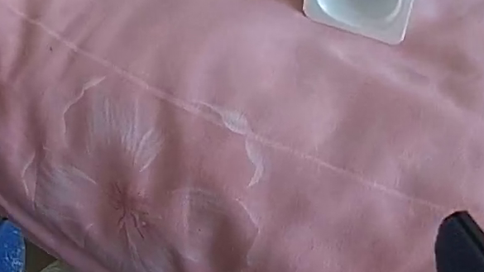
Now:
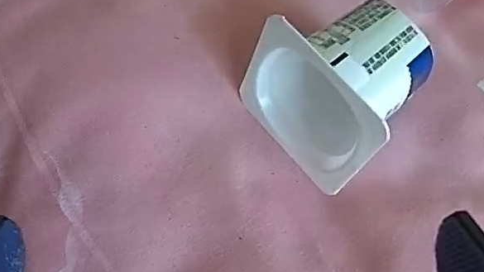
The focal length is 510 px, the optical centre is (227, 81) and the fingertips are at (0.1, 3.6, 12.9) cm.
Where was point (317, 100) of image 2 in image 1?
out of view
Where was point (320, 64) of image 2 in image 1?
out of view
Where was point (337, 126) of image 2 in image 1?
out of view
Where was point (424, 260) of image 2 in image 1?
[482, 47]
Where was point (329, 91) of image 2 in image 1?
out of view
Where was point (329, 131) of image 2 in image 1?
[376, 6]
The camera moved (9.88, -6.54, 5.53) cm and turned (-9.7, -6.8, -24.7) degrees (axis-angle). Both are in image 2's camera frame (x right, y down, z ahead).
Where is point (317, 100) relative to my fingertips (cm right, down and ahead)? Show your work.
Match in image 1: out of view, so can't triangulate
Estimated depth ~ 19.5 cm
Right of the camera = (x - centre x) * depth / focal length = (317 - 227) * 19.5 / 510 = 3.4 cm
Down from the camera = (y - centre y) * depth / focal length = (100 - 81) * 19.5 / 510 = 0.7 cm
Offset = (right, down, depth) - fingertips = (3.4, 0.7, 19.5) - (0.1, 3.6, 12.9) = (3.3, -2.9, 6.6) cm
Would closing now pinch that exact spot? no
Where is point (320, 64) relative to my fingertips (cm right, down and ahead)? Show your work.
Match in image 1: out of view, so can't triangulate
Estimated depth ~ 17.7 cm
Right of the camera = (x - centre x) * depth / focal length = (320 - 227) * 17.7 / 510 = 3.2 cm
Down from the camera = (y - centre y) * depth / focal length = (64 - 81) * 17.7 / 510 = -0.6 cm
Offset = (right, down, depth) - fingertips = (3.2, -0.6, 17.7) - (0.1, 3.6, 12.9) = (3.1, -4.2, 4.8) cm
Would closing now pinch that exact spot? no
